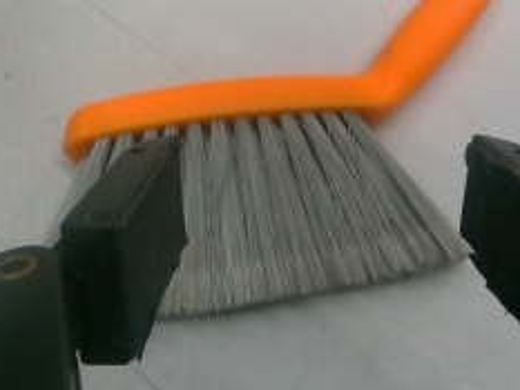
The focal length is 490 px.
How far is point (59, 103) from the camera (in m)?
0.188
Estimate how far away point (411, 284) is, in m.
0.162
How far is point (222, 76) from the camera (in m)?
0.200
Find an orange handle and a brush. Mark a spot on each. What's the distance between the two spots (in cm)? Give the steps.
Orange handle: at (369, 92), depth ≈ 18.3 cm
Brush: at (315, 221), depth ≈ 16.1 cm
Gap across the image ≈ 5.0 cm
Depth gap = 18.3 − 16.1 = 2.2 cm
Distance = √(gap across the image² + depth gap²) = √(5.0² + 2.2²) = 5.5 cm
